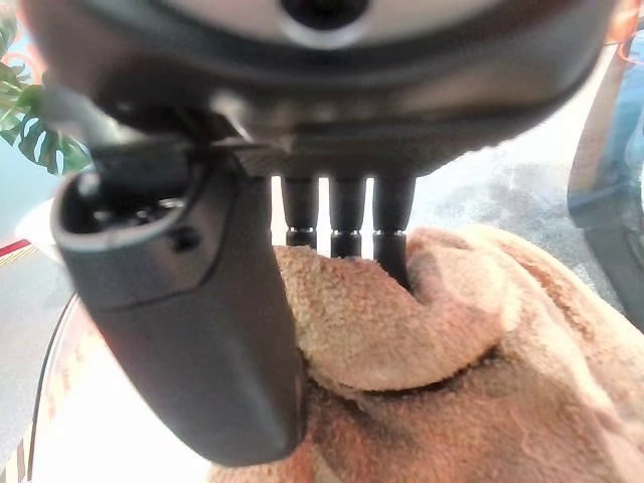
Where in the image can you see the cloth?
(433,331)

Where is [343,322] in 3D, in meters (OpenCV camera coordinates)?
(0.006, 0.018, 0.078)

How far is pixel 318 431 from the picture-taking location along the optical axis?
0.082 m

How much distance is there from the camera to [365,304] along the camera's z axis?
0.257ft

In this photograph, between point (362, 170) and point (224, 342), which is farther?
point (362, 170)

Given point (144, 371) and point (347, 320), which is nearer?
point (144, 371)

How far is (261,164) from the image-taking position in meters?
0.069

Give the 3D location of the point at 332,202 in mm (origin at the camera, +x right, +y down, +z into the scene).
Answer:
(5, -20, 126)

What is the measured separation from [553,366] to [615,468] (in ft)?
0.091

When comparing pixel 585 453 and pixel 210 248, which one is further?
pixel 585 453

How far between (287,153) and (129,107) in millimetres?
27

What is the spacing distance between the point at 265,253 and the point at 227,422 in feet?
0.115

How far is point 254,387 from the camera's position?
60 millimetres

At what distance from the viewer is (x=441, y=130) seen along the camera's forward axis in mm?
57

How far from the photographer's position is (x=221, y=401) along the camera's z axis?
0.059 m

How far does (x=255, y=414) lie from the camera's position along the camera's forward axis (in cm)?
6.3

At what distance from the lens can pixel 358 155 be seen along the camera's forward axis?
66mm

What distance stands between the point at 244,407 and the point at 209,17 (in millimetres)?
65
